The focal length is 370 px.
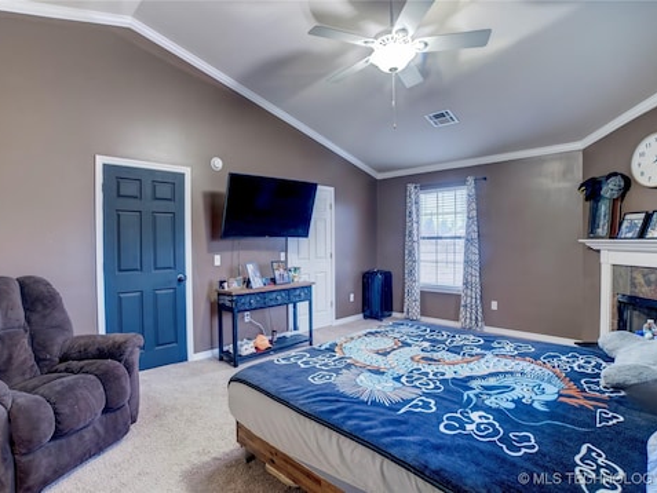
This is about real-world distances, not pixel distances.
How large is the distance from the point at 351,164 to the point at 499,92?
2481mm

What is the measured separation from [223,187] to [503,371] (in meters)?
3.33

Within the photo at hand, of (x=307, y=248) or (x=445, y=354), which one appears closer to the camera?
(x=445, y=354)

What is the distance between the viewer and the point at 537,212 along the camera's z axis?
5.11 m

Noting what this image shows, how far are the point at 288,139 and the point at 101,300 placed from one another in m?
3.05

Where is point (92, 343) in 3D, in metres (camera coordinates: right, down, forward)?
(-1.69, 0.70, 2.44)

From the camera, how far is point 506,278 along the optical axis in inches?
211

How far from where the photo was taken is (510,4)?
283 centimetres

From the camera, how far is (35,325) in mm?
2443

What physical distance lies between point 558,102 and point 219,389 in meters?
4.39

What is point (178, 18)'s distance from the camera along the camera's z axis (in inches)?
128

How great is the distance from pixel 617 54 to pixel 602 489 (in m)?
3.49

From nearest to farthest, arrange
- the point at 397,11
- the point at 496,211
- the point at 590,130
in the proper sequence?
the point at 397,11, the point at 590,130, the point at 496,211

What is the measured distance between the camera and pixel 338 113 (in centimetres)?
466

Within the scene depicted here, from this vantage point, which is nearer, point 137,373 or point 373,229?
point 137,373

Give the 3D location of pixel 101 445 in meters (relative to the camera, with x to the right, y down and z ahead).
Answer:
(-1.43, 1.24, 2.13)

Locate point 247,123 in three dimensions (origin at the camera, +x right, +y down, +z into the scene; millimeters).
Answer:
(-1028, -1527, 4437)

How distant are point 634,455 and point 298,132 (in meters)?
4.59

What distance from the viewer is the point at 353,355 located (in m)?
2.38

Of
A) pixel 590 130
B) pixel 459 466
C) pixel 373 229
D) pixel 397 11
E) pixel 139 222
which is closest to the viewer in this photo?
pixel 459 466

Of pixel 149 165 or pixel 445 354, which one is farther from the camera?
pixel 149 165

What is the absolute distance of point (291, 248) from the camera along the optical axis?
16.5ft

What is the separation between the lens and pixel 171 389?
3160mm
